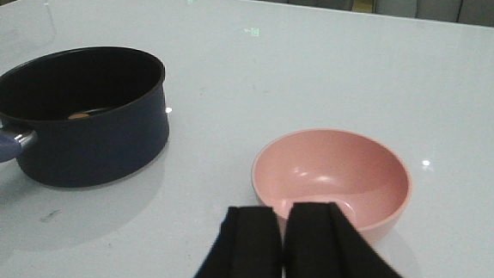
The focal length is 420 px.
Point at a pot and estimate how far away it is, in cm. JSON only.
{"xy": [115, 128], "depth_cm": 39.5}
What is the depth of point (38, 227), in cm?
38.7
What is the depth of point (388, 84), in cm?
61.0
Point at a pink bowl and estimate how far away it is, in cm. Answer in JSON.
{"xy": [344, 169], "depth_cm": 41.2}
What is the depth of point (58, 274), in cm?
34.4
